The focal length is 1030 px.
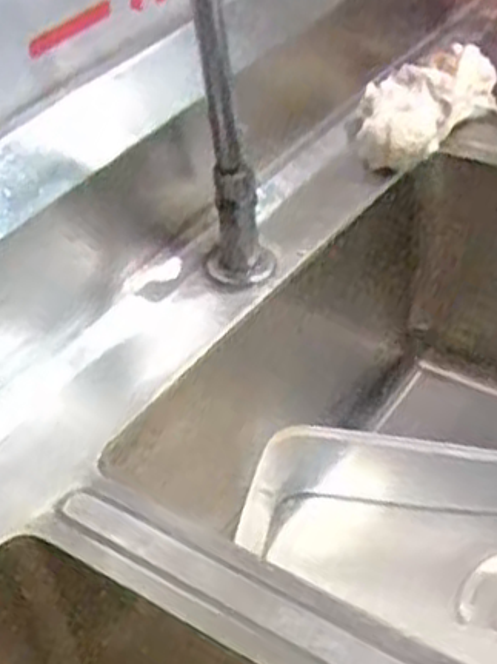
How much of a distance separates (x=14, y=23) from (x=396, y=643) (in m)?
0.411

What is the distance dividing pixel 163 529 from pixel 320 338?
1.328 ft

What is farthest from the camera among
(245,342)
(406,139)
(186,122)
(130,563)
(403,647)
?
(245,342)

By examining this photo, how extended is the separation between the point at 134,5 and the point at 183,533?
362mm

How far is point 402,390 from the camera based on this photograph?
3.010ft

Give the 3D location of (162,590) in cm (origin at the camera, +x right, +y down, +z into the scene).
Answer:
(-4.2, 12.5, 49.4)

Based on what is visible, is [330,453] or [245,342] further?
[245,342]

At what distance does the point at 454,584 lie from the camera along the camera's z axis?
0.738 metres

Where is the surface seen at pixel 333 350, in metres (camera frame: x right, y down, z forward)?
(0.074, 0.017, 0.906)

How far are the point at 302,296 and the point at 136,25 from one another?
0.290 metres

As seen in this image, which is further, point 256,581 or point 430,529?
point 430,529

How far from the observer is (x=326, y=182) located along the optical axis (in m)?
0.839

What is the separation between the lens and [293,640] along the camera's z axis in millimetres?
465

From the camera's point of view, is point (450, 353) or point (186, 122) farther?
point (450, 353)

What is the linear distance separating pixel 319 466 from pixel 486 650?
0.567ft

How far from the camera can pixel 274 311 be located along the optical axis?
89.3 cm

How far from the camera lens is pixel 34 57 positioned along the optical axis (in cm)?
63.1

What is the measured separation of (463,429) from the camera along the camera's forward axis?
34.83 inches

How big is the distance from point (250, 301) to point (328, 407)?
0.802 feet

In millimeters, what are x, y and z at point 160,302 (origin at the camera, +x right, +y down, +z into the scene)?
(-65, -21, 757)

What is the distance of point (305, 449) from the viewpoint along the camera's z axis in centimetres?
74.4

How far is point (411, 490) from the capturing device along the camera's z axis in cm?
74.6

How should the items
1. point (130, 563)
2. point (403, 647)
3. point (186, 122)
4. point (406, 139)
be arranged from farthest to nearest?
point (406, 139)
point (186, 122)
point (130, 563)
point (403, 647)
